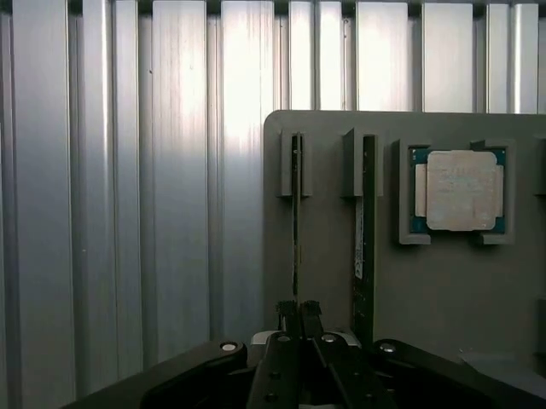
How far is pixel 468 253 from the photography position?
0.632 ft

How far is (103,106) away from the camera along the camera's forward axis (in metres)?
0.194

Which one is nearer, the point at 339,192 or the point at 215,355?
the point at 215,355

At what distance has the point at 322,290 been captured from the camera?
191 mm

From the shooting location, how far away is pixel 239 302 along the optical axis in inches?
7.71

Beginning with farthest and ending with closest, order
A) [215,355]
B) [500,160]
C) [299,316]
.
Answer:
[500,160] → [299,316] → [215,355]

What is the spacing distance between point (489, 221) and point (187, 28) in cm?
20.2

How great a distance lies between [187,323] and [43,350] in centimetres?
8.6

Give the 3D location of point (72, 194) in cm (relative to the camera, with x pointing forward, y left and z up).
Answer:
(19.4, 11.6, 0.8)

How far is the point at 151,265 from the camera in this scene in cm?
19.6

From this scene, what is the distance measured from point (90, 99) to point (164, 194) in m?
0.070

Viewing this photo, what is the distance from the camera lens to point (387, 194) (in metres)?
0.191

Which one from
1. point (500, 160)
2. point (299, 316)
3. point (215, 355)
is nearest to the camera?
point (215, 355)

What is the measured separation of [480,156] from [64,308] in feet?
0.818

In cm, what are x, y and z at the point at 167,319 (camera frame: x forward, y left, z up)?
(19.6, 6.1, -6.5)

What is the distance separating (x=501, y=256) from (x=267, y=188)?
141 mm

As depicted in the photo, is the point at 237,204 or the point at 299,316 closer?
the point at 299,316

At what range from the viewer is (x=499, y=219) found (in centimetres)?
18.2

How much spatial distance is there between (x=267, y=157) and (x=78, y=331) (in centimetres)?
15.0

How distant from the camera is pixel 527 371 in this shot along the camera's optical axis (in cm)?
18.3

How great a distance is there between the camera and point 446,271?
0.192 meters

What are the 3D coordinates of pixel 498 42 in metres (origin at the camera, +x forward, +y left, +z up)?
(0.200, -0.137, 0.101)

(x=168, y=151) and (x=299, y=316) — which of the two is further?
(x=168, y=151)
